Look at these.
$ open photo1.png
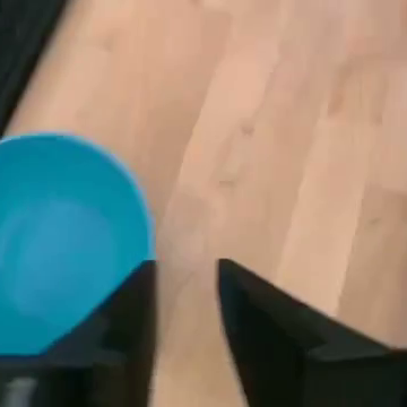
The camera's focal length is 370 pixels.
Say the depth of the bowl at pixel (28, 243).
10.6 inches or so.
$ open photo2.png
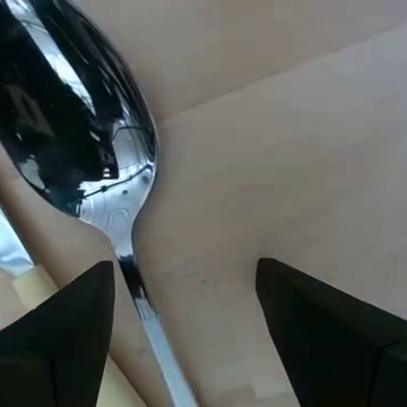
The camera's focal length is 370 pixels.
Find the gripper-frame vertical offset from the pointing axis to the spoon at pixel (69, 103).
Target offset 1.9 inches up.
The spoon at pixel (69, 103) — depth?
Roughly 3.6 inches from the viewpoint.
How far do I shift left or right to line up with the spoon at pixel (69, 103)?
That's 1.2 inches left.
